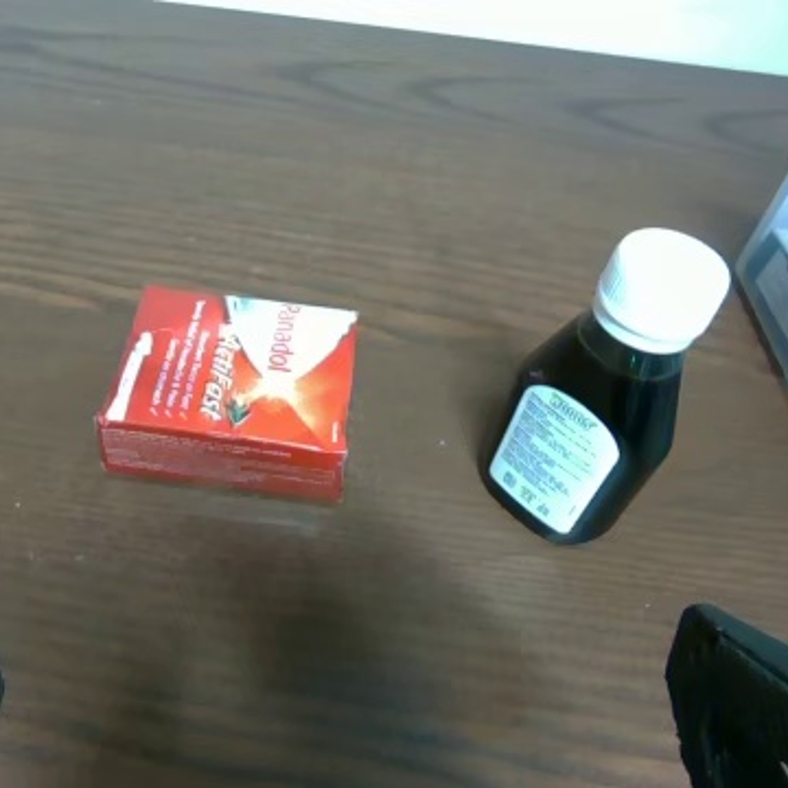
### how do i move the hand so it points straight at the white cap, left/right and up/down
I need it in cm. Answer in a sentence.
Correction is 9.0 cm to the right and 1.7 cm up.

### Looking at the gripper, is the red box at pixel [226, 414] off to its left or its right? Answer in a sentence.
I'm going with left.

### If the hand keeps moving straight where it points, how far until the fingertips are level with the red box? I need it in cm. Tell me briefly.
14.4 cm along the approach axis.

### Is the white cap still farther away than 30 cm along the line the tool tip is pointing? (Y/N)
N

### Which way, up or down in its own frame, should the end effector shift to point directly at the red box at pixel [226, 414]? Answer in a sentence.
For pointing at the red box at pixel [226, 414], the required vertical shift in the gripper's frame is down.

